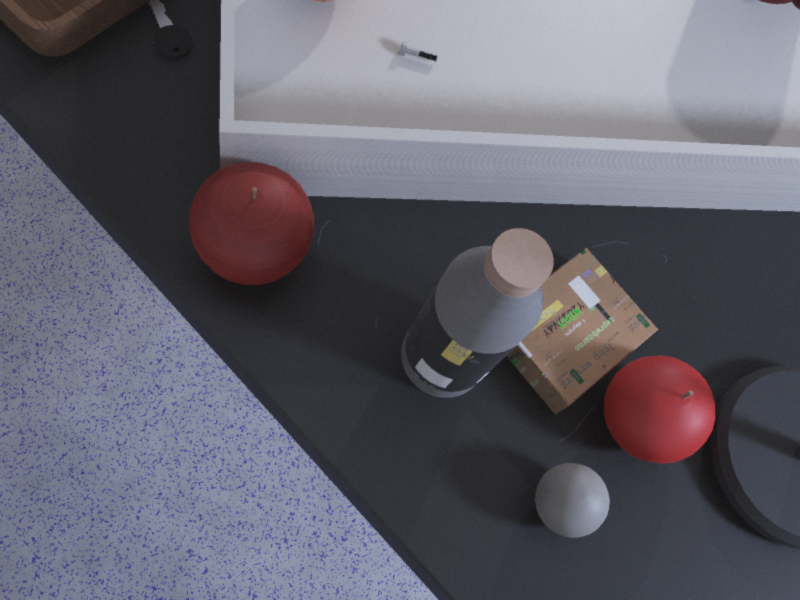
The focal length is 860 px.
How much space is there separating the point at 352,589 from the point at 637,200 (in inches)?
37.84

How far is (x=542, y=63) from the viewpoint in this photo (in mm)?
637

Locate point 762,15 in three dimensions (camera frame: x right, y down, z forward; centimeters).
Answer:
(29.5, -23.1, 69.6)

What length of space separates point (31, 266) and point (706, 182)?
1.203 metres

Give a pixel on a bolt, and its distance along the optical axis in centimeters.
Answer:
(416, 52), 61.0 centimeters

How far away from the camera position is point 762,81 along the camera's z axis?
0.671m

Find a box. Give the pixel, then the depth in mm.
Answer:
(579,332), 540 mm

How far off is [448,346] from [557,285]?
0.124m

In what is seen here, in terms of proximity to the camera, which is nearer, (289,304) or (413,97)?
(289,304)

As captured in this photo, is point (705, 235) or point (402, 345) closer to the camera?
point (402, 345)

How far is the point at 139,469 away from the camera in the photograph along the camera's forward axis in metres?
1.369

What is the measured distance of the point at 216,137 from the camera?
56.8 centimetres

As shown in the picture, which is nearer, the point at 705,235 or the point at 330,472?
the point at 330,472

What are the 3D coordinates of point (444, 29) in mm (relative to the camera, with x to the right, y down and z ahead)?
(33, -199, 631)

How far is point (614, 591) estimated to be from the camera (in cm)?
51.2

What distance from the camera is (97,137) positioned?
0.552 metres

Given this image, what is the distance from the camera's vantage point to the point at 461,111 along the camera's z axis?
1.995 ft

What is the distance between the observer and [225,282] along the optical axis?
534 millimetres

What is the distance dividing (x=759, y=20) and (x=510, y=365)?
0.376 metres
